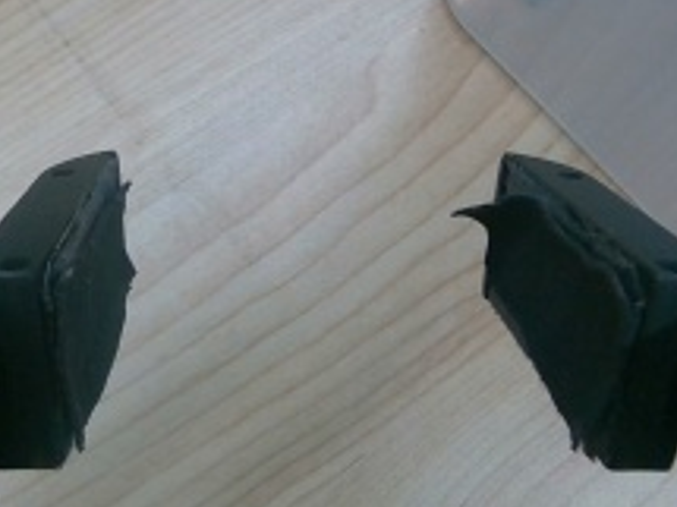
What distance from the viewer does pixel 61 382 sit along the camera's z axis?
7.6 centimetres

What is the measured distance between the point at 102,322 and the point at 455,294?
0.114 m

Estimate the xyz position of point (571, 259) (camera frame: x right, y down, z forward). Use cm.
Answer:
(2.9, 0.1, 9.1)

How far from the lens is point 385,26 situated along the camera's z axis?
0.208 metres

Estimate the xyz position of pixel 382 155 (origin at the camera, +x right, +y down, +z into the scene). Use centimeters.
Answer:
(1.2, -2.8, 19.5)

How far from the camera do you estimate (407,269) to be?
187 millimetres

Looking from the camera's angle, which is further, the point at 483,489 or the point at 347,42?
the point at 347,42

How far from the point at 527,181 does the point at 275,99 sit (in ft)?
0.359

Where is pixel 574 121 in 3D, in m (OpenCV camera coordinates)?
(0.065, -0.037, 0.197)

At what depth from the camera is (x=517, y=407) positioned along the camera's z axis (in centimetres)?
18.0

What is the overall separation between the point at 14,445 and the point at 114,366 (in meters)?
0.097

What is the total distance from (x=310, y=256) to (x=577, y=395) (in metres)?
0.103

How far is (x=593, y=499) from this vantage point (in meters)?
0.176

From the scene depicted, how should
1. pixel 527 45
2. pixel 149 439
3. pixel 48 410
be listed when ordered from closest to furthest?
pixel 48 410 → pixel 149 439 → pixel 527 45

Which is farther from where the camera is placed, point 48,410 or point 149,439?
point 149,439

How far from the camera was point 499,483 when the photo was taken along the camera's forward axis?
17.4 cm

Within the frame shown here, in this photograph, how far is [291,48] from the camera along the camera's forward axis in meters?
0.203

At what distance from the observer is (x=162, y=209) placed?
18.5 centimetres

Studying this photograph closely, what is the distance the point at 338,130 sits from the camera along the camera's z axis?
7.74 inches

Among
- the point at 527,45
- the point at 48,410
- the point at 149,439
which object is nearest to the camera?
the point at 48,410

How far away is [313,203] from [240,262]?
2.6 cm

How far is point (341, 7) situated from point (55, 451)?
167mm

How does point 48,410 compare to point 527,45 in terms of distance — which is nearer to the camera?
point 48,410
